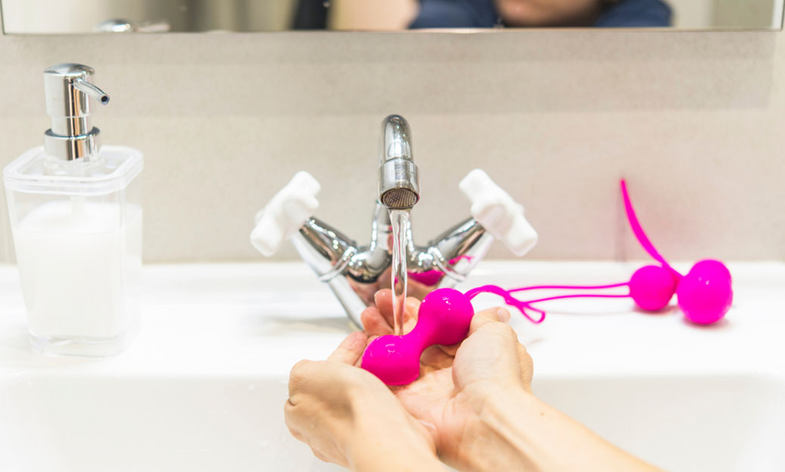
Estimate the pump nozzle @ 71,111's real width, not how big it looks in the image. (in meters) 0.037 m
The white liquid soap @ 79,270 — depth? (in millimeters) 719 mm
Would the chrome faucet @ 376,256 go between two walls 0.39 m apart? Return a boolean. true
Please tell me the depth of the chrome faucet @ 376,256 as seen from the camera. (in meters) 0.762 m
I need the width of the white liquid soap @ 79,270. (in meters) 0.075 m
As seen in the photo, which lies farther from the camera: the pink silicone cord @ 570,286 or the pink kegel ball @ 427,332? the pink silicone cord
